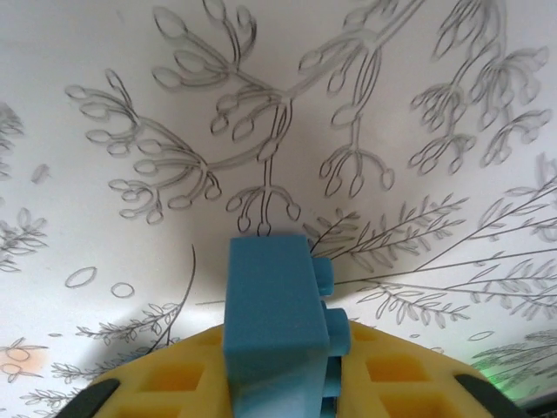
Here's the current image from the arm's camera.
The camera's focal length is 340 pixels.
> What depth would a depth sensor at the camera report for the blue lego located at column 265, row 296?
7.3 cm.
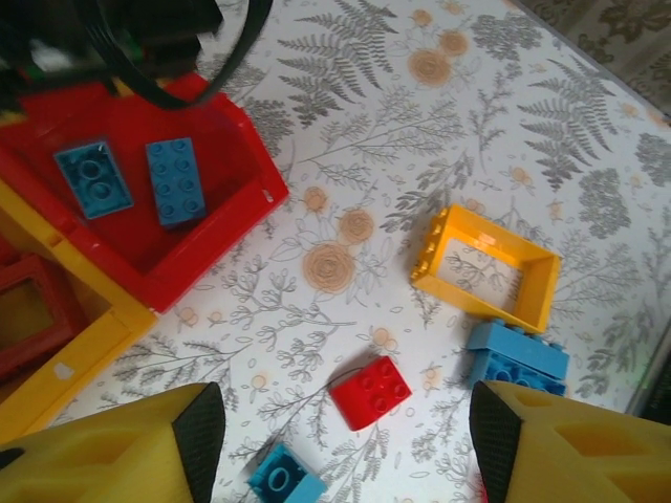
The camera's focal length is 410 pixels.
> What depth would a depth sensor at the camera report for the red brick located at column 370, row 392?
27.5 cm.
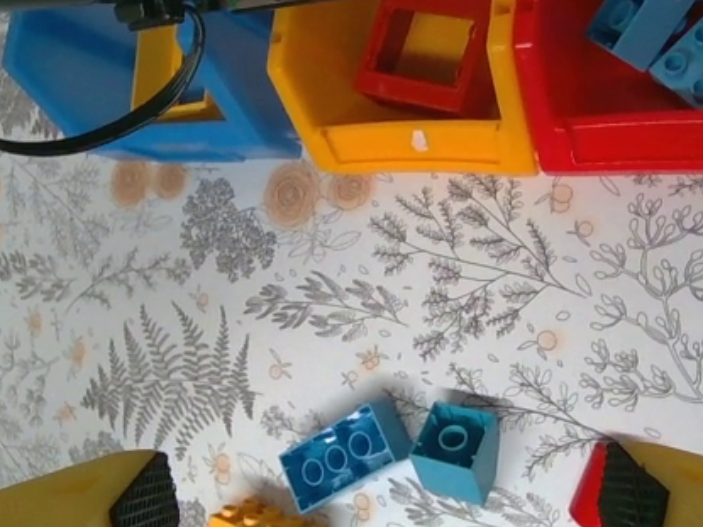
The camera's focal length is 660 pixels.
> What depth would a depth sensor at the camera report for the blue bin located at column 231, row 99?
31.9 cm.
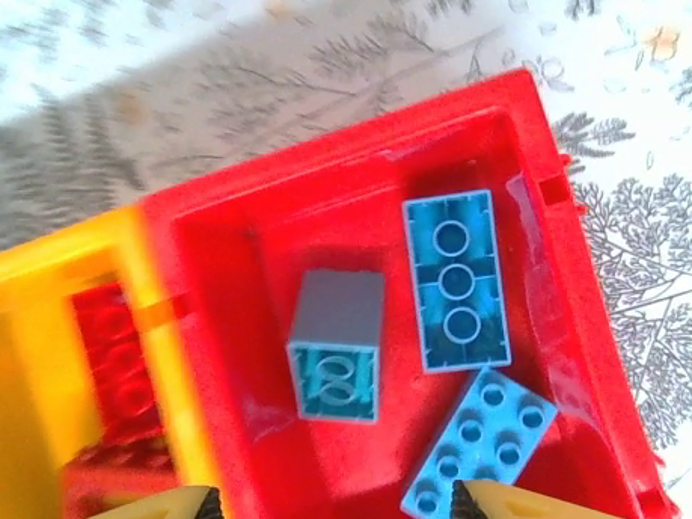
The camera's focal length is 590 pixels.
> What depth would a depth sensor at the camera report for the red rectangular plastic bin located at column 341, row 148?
16.9 cm.
